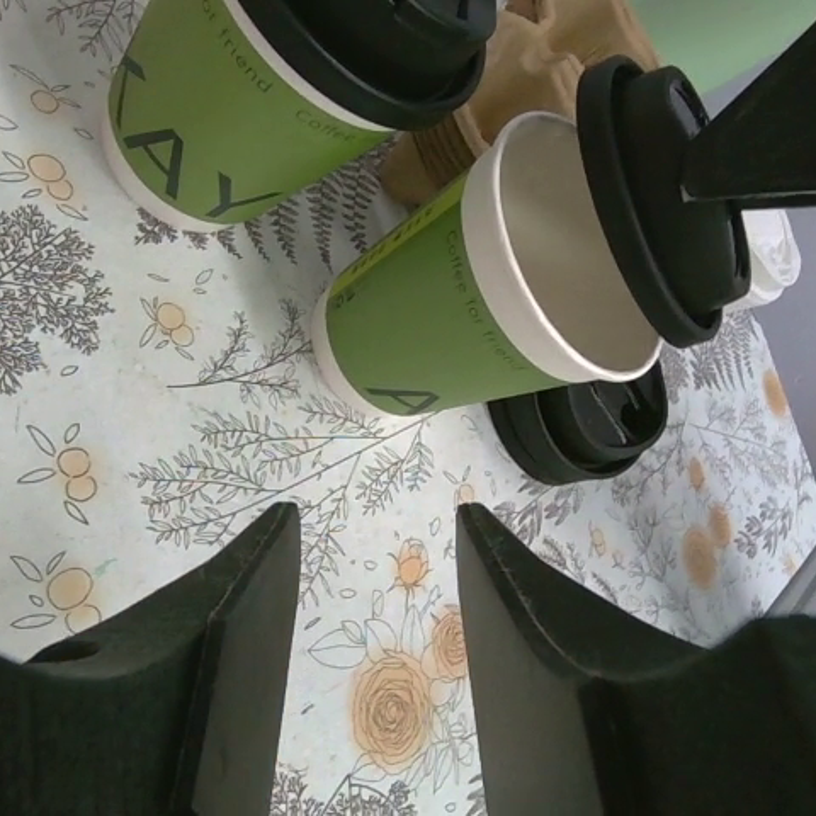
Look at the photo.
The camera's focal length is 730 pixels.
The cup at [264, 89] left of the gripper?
yes
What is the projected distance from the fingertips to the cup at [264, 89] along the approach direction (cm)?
10.1 cm
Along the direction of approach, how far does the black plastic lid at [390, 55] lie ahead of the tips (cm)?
9.7 cm
